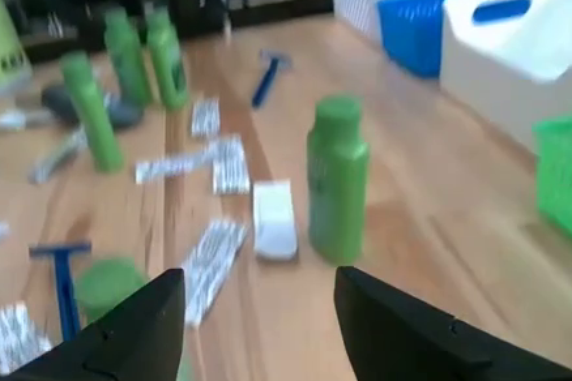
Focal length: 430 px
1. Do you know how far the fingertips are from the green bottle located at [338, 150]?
About 12.8 centimeters straight-line.
